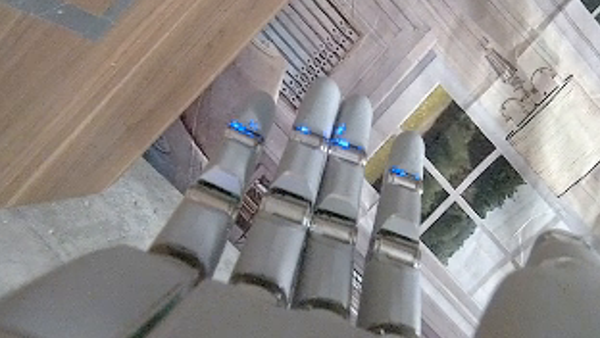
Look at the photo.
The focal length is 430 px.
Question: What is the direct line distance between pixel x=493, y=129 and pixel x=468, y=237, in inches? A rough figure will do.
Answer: 6 inches

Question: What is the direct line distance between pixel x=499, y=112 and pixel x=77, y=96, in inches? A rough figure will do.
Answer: 20 inches

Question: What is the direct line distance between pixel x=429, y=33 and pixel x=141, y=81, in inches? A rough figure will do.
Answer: 15 inches

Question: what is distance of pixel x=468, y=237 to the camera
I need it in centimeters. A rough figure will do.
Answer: 62 centimeters

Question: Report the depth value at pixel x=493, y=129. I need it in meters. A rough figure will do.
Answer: 0.59 meters

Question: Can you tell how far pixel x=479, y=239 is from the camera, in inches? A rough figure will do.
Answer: 24 inches

